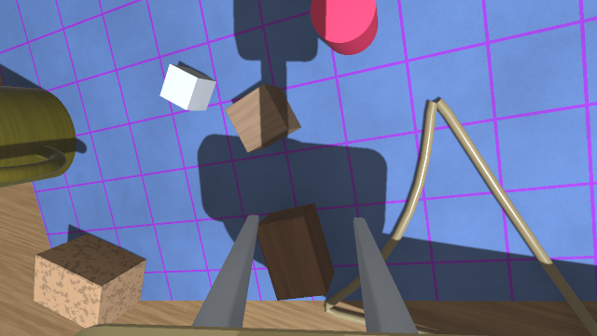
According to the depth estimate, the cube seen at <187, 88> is 7.7 in from the camera.
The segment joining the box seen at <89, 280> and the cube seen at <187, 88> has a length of 6.2 in.
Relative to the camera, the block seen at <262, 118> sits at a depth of 7.0 in.
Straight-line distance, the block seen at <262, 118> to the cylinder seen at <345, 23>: 2.6 in.
